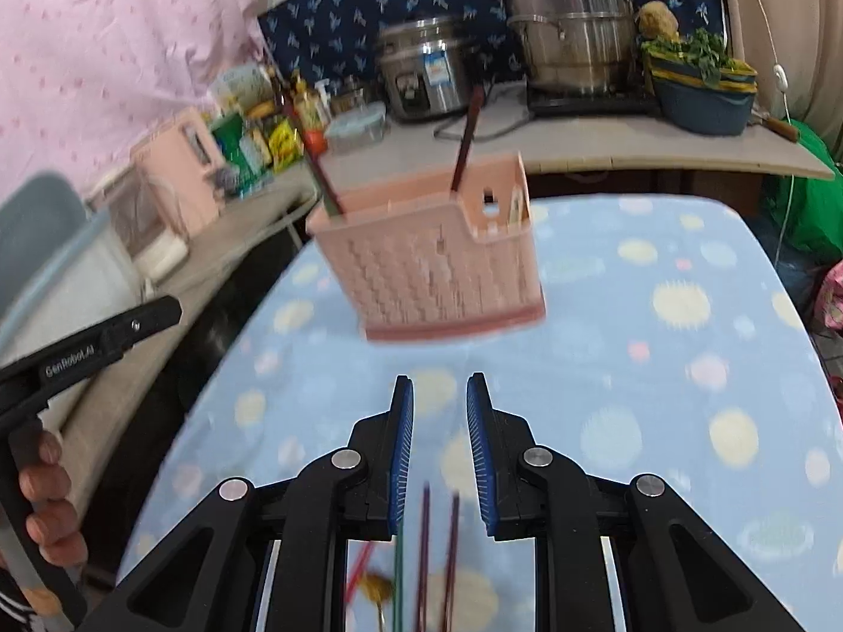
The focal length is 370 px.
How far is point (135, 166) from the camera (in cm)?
50.1
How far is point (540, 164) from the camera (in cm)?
54.3
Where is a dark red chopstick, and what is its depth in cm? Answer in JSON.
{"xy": [454, 527], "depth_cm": 22.4}
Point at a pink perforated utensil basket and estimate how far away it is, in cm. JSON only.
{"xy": [424, 260], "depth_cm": 30.6}
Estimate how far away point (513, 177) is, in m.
0.310
